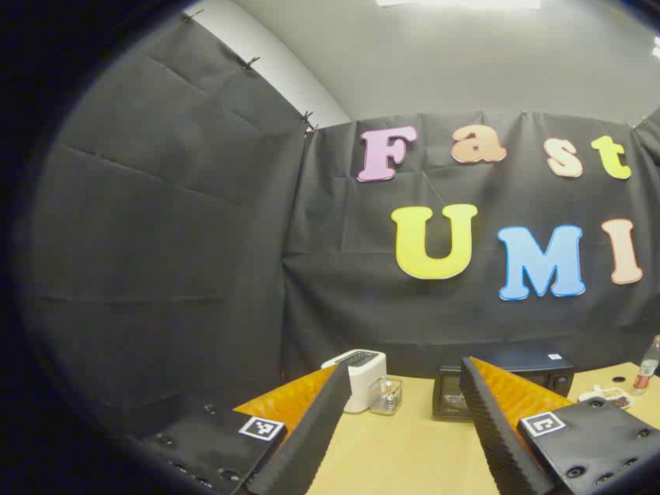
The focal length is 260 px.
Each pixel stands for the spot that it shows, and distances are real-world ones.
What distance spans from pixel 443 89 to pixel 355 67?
96.2 cm

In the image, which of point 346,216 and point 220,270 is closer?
point 220,270

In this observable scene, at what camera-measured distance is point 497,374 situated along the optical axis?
9.9 centimetres

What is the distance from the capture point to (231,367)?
816 mm

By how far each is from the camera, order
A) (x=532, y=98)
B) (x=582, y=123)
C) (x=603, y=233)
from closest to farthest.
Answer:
(x=603, y=233), (x=582, y=123), (x=532, y=98)

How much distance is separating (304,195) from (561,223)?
1.206 meters

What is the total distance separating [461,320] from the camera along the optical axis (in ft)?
2.611

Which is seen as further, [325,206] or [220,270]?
[325,206]

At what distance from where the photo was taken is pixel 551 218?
0.706 meters

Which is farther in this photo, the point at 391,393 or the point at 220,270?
the point at 220,270

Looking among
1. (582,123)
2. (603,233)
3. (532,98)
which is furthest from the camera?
(532,98)

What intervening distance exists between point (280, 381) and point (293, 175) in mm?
1143

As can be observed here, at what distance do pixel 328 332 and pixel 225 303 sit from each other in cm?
45.8

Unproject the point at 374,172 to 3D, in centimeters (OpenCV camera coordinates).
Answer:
(20.2, -42.0, 116.6)

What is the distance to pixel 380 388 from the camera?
605mm

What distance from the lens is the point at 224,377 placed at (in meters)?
0.774

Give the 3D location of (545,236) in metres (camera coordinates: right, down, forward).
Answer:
(0.826, -0.053, 0.706)

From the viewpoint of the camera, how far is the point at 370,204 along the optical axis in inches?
43.85

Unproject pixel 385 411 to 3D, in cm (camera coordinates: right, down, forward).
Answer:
(11.9, 53.6, 56.3)

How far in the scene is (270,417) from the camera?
0.276 ft

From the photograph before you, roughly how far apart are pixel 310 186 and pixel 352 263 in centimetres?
52.7

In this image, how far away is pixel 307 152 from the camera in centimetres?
135.4

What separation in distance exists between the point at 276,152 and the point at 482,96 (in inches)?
87.30
